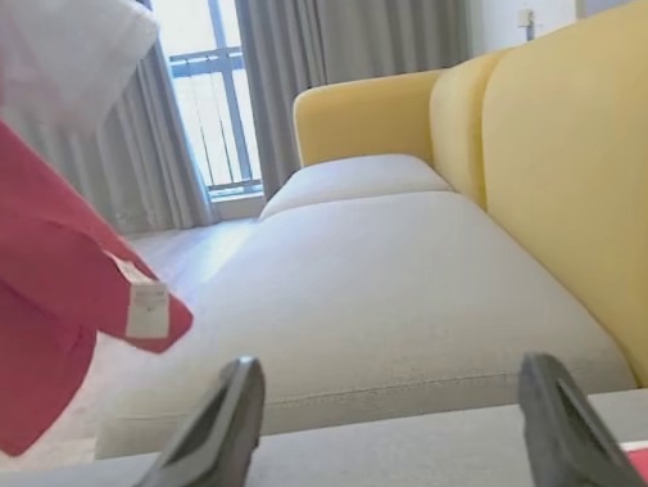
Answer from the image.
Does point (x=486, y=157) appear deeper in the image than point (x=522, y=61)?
Yes.
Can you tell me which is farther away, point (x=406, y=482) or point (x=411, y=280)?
point (x=411, y=280)
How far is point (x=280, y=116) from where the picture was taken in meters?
3.77
